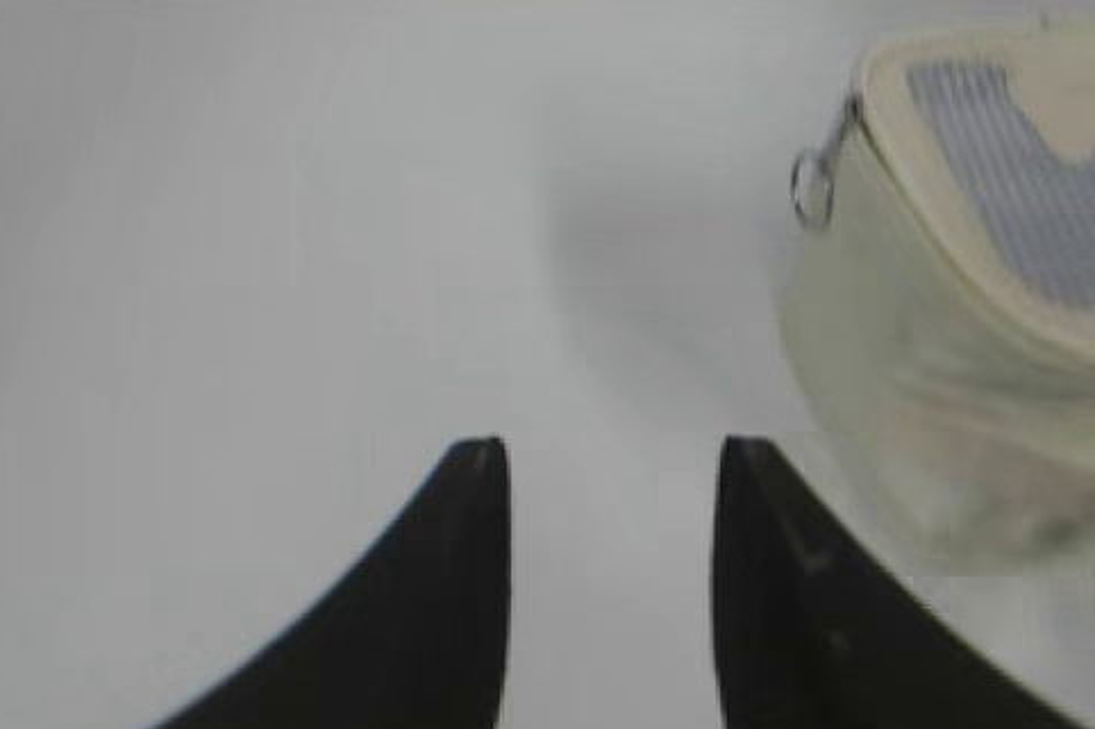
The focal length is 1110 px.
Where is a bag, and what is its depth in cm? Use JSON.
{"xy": [998, 364], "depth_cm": 33.9}
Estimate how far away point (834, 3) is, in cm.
68.1
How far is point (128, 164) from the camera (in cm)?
54.1
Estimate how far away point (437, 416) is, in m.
0.449
